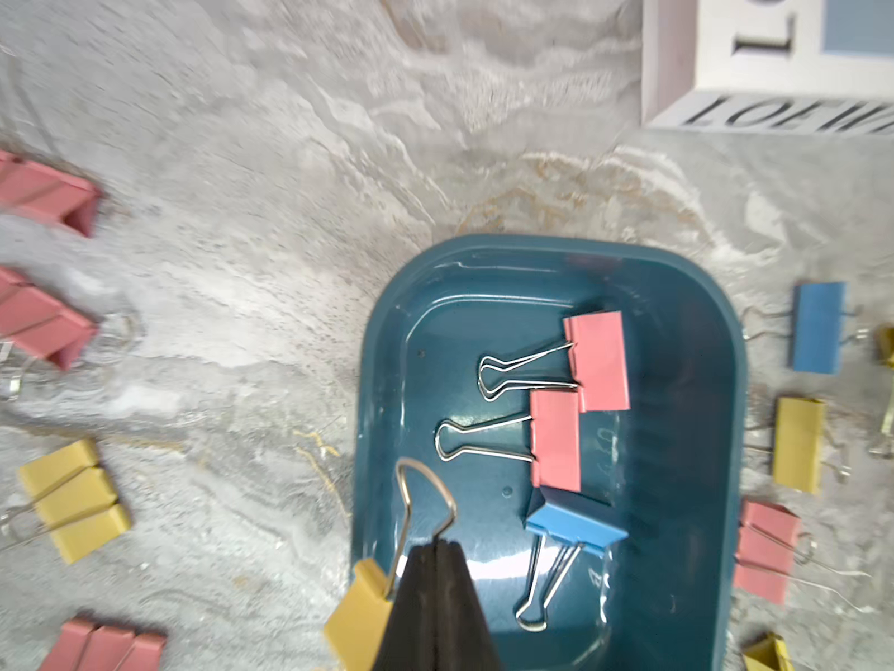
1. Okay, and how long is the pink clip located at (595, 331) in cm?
5 cm
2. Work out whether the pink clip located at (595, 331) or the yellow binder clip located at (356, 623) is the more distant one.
The pink clip
